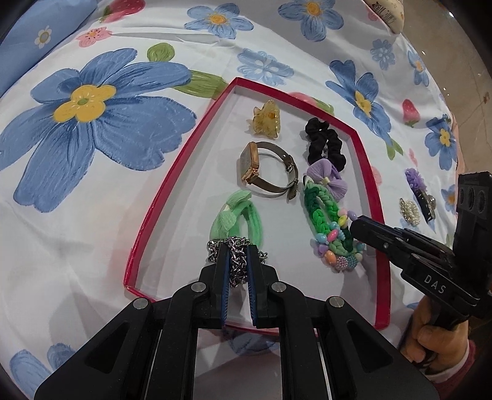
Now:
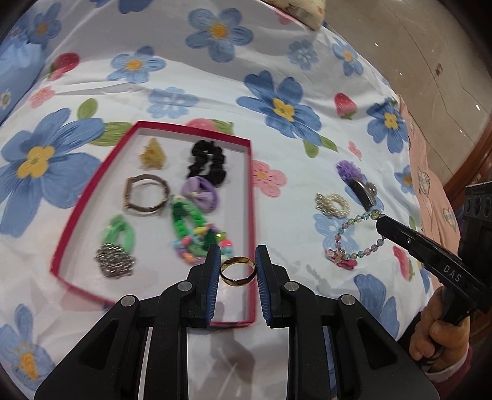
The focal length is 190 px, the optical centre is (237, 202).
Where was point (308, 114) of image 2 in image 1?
[381, 114]
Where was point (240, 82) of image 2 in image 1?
[326, 65]
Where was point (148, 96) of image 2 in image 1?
[237, 54]
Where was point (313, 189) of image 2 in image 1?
[396, 192]
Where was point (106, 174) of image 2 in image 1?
[205, 131]
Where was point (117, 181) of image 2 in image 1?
[219, 144]
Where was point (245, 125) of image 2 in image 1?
[341, 112]
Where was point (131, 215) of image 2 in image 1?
[253, 194]
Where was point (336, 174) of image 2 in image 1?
[406, 181]
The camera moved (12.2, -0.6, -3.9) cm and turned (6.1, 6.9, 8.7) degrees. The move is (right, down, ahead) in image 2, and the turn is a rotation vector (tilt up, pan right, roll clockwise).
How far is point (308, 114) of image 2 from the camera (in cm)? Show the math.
Same point in image 1: (381, 114)
Lens distortion: too large to triangulate
Estimated depth ~ 52.8 cm
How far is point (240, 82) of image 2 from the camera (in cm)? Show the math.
Same point in image 1: (326, 65)
Lens distortion: too large to triangulate
Estimated depth ~ 45.1 cm
